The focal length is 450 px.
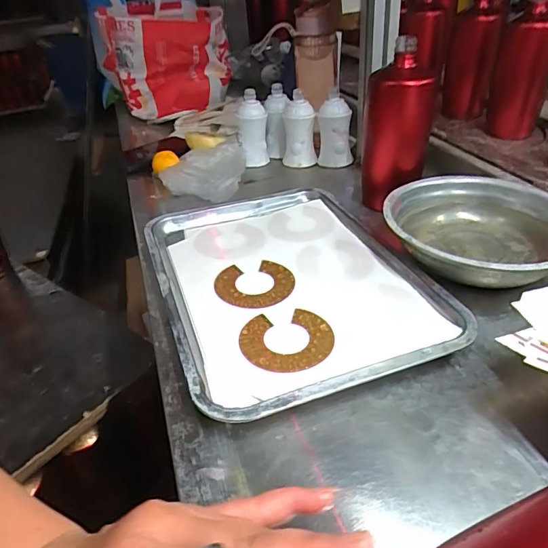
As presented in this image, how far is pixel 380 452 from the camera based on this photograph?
0.318m

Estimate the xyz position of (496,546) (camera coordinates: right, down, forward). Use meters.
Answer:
(0.081, 0.099, 0.163)

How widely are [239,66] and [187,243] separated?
89.2cm

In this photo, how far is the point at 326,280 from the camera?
477mm

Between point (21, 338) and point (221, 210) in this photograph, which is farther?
point (21, 338)

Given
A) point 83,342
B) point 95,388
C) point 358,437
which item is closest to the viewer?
point 358,437

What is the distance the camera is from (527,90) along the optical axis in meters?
0.708

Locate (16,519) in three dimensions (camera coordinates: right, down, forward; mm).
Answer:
(-132, 125, 229)

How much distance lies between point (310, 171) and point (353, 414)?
51.6cm

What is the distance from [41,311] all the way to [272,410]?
56.4 cm

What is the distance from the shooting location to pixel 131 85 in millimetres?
1018

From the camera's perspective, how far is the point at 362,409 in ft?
1.148

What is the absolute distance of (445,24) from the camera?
0.871 metres

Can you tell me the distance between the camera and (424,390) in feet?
1.188

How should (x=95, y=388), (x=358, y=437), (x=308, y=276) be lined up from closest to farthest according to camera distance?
1. (x=358, y=437)
2. (x=308, y=276)
3. (x=95, y=388)

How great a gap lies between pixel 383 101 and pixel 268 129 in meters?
0.264

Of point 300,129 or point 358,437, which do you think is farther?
point 300,129

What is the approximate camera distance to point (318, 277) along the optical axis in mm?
481

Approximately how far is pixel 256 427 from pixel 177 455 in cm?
6.1

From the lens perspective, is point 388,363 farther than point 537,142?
No

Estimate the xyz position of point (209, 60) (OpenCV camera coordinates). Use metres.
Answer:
(-0.147, -0.488, 1.024)

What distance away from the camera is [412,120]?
56.8cm

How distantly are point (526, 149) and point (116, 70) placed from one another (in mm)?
871
